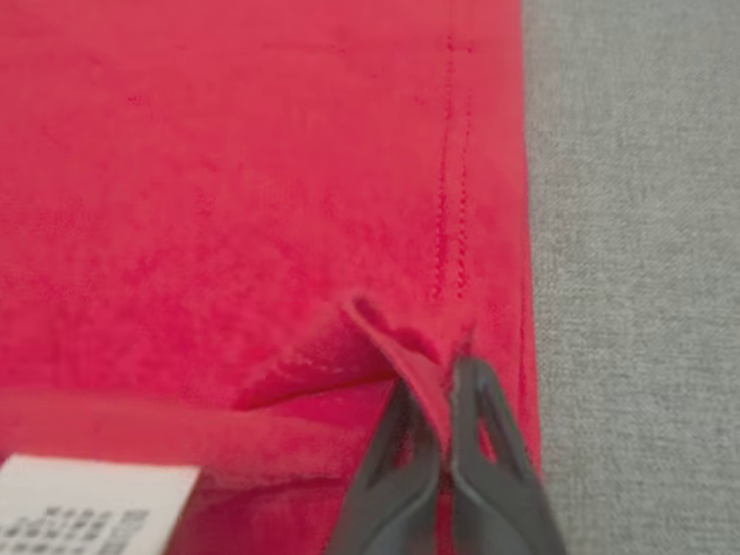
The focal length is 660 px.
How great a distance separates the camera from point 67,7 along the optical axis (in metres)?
0.180

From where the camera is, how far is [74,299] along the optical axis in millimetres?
138

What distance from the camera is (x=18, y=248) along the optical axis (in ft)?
0.477

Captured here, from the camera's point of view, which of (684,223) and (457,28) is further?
(457,28)

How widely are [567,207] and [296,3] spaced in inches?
3.42

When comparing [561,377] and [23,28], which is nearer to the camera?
[561,377]

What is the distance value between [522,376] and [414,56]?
0.271 ft

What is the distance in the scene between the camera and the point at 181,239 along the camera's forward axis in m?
0.142

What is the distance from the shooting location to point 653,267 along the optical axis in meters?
0.129

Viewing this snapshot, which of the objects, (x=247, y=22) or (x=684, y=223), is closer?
(x=684, y=223)

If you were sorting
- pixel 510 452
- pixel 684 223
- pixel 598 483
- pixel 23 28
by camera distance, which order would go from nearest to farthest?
1. pixel 510 452
2. pixel 598 483
3. pixel 684 223
4. pixel 23 28

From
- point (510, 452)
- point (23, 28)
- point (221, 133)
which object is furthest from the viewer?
point (23, 28)

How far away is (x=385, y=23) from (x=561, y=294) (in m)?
0.082

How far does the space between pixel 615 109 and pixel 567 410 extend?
0.241 ft

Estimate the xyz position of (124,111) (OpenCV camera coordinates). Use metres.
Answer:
(-0.055, -0.037, 0.161)

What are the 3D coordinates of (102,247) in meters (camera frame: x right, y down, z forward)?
(-0.054, -0.006, 0.143)

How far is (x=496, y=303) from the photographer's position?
126 mm

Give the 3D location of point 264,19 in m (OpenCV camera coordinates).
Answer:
(-0.025, -0.063, 0.172)

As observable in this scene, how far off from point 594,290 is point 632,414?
2.6cm

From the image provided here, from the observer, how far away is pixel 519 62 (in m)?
0.157

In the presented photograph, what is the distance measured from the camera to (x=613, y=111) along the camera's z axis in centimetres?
14.9

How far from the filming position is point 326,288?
0.436 feet

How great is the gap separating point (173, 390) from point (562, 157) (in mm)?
93
